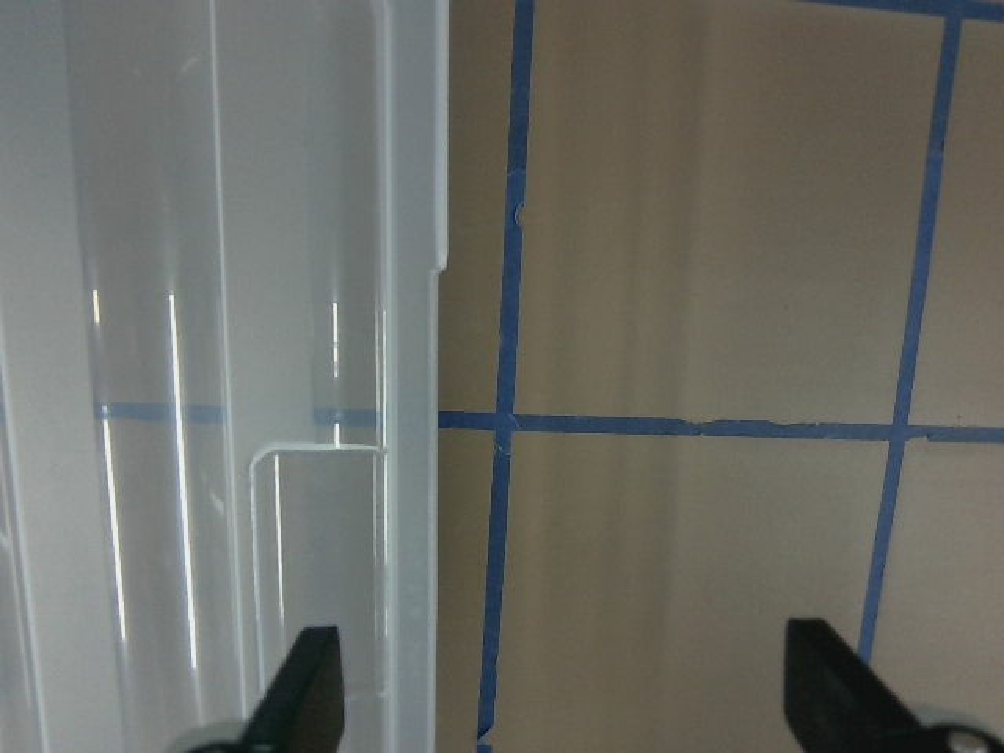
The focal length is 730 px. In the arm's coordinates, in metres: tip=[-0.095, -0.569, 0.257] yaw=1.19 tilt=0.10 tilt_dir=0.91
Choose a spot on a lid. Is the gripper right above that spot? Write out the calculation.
Lid: pixel (204, 312)
Spot straight below the gripper: (482, 417)
Error right in the picture ≈ -0.146 m
Error up in the picture ≈ 0.063 m
Picture right, in the arm's axes = (cos(yaw), sin(yaw)) = (cos(1.19), sin(1.19)) = (0.372, 0.928)
Picture up, in the arm's axes = (-sin(yaw), cos(yaw)) = (-0.928, 0.372)
Move = error right × picture right + error up × picture up = -0.146 × (0.372, 0.928) + 0.063 × (-0.928, 0.372) = (-0.113, -0.112) m
Target = tip + move = (-0.095, -0.569) + (-0.113, -0.112) = (-0.208, -0.681) m
Distance to move = √((-0.113)² + (-0.112)²) = 0.159 m
Lined up (within 0.02 m)? 0.159 ≥ 0.02, so no
